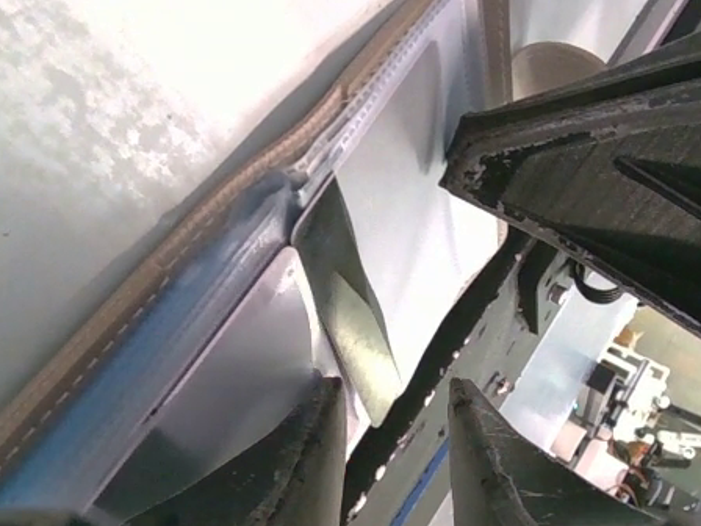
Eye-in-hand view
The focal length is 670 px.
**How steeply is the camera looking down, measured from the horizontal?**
~28°

